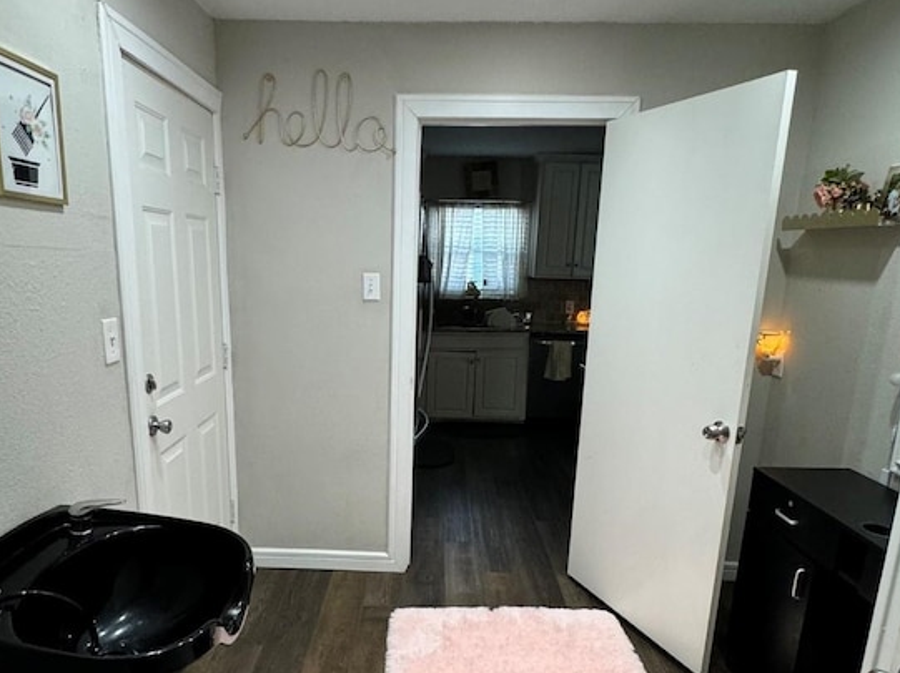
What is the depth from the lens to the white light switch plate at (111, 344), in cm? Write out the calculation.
Opposite edges: (110, 317), (113, 365)
Actual size parallel to the image plane ≈ 13.2 cm
Apparent size = √((113 − 110)² + (365 − 317)²) = 48 px
Focal length ≈ 590 px
Depth = focal length × actual size ÷ apparent size = 590 × 13.2 ÷ 48 = 162.2 cm
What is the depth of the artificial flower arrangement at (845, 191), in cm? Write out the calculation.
Opposite edges: (812, 193), (878, 193)
Actual size parallel to the image plane ≈ 22.8 cm
Apparent size = 878 − 812 = 66 px
Depth = focal length × actual size ÷ apparent size = 590 × 22.8 ÷ 66 = 203.8 cm
